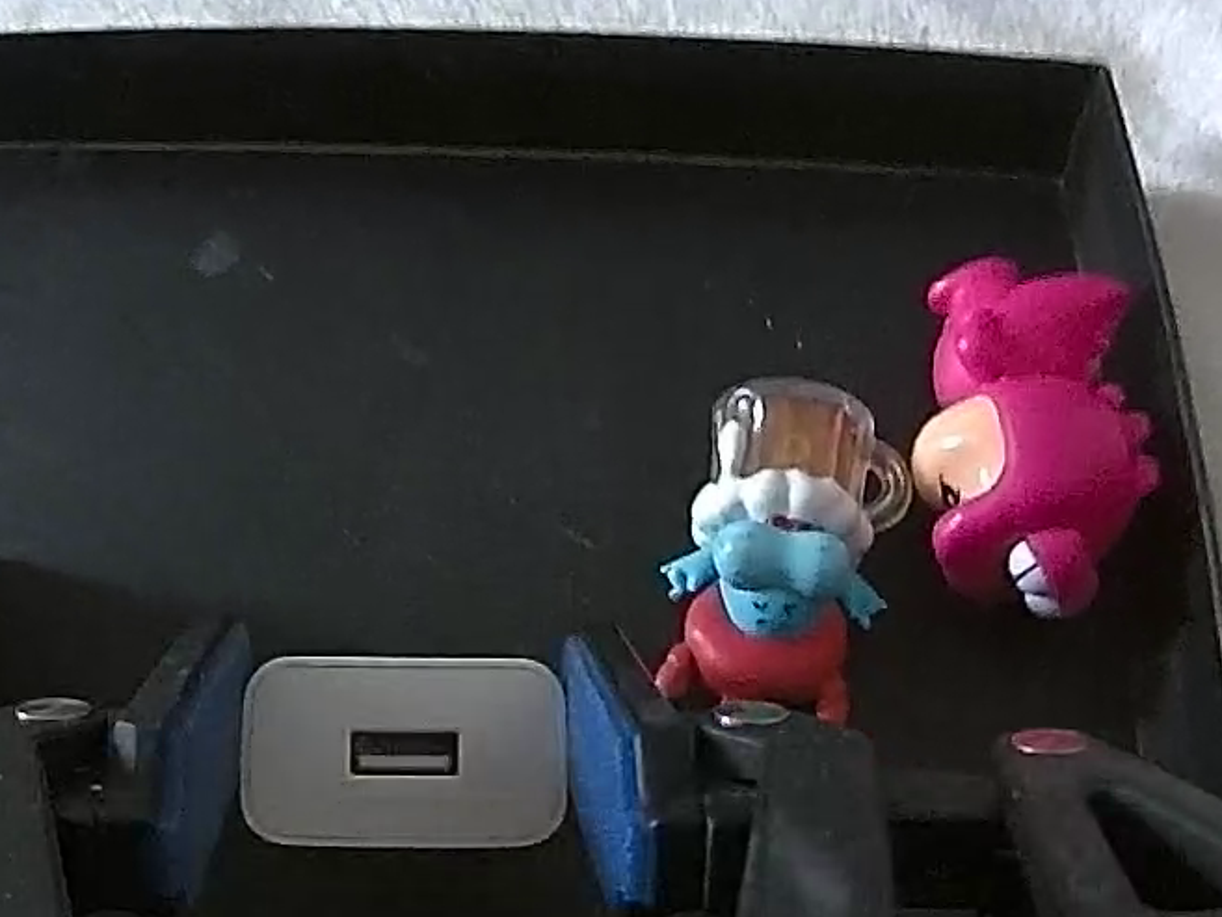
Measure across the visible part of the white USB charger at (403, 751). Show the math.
Actual span ≈ 1.7 cm
Opposite edges: (403, 657), (403, 847)
Apparent span = 847 - 657 = 190 px
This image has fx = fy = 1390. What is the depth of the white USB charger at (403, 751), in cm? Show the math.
Depth = focal length * actual span / apparent span = 1390 * 1.7 / 190 = 12.4 cm
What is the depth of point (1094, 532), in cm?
19.5
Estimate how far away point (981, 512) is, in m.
0.198
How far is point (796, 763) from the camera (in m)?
0.086
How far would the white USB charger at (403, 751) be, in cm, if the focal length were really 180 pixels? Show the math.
Depth = focal length * actual span / apparent span = 180 * 1.7 / 190 = 1.6 cm
